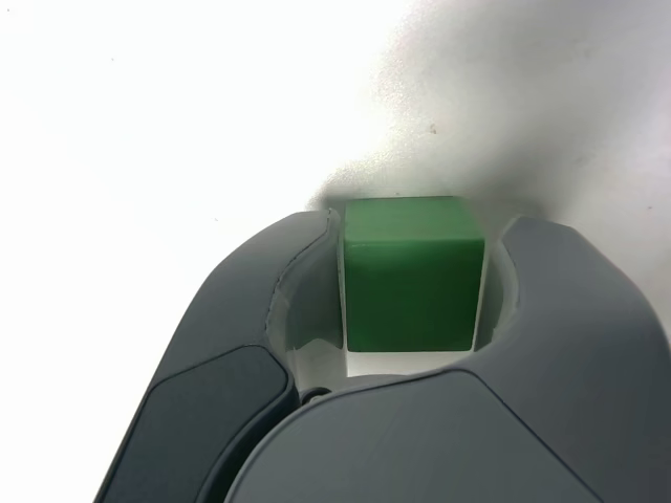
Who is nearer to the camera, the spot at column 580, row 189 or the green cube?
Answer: The green cube.
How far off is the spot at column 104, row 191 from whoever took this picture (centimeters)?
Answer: About 15.6cm.
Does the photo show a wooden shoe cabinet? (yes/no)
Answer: No.
